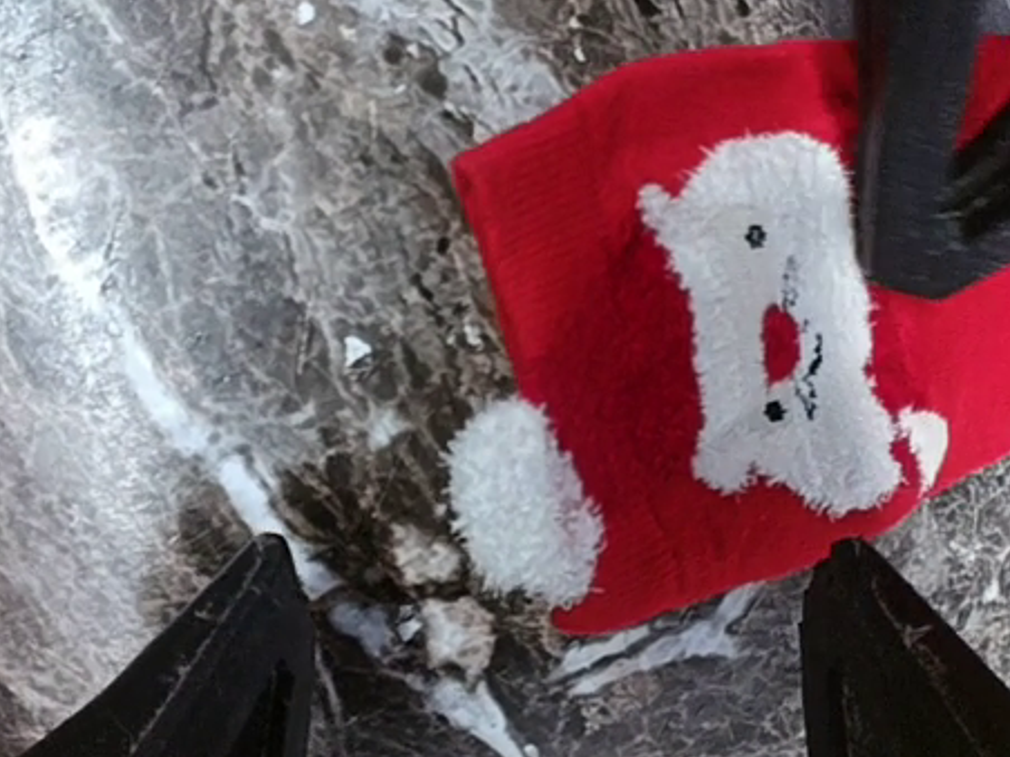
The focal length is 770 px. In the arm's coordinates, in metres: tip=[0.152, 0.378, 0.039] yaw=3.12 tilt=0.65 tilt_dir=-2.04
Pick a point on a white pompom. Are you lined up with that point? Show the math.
White pompom: at (521, 503)
Spot straight below the gripper: (514, 534)
Error right in the picture ≈ 0.001 m
Error up in the picture ≈ 0.004 m
Picture right, in the arm's axes = (cos(yaw), sin(yaw)) = (cos(3.12), sin(3.12)) = (-1.000, 0.022)
Picture up, in the arm's axes = (-sin(yaw), cos(yaw)) = (-0.022, -1.000)
Move = error right · picture right + error up · picture up = 0.001 · (-1.000, 0.022) + 0.004 · (-0.022, -1.000) = (-0.001, -0.004) m
New position = tip + move = (0.152, 0.378) + (-0.001, -0.004) = (0.151, 0.374) m
Length of the move = √((-0.001)² + (-0.004)²) = 0.004 m
Lined up (within 0.02 m)? 0.004 < 0.02, so yes
